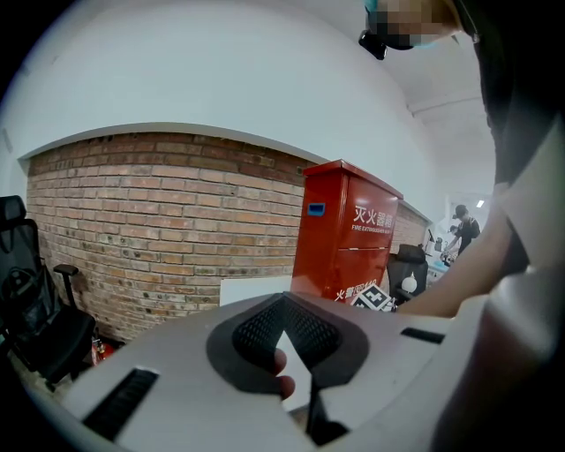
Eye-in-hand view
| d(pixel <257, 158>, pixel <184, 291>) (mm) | 789 |
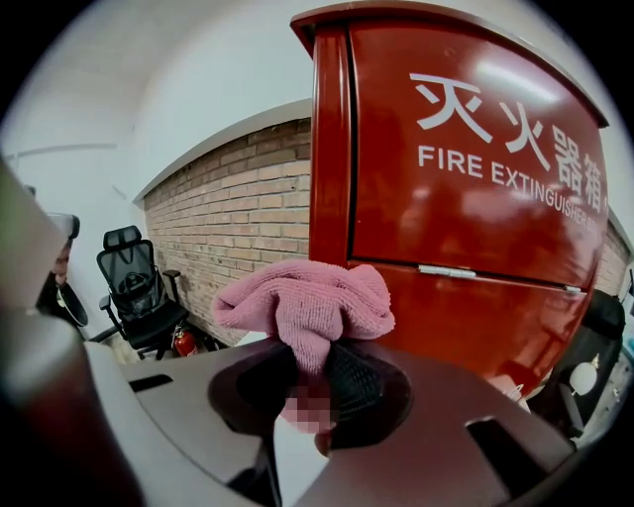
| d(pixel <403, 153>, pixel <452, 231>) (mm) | 48 |
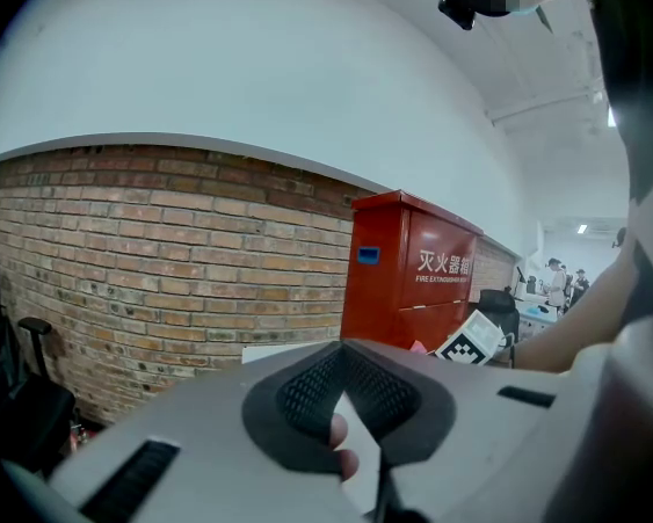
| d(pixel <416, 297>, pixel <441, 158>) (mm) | 902 |
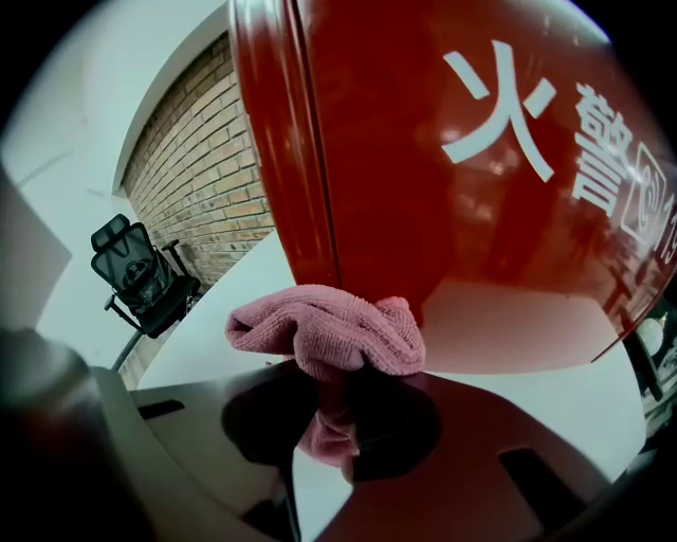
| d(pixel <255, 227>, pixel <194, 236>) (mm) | 578 |
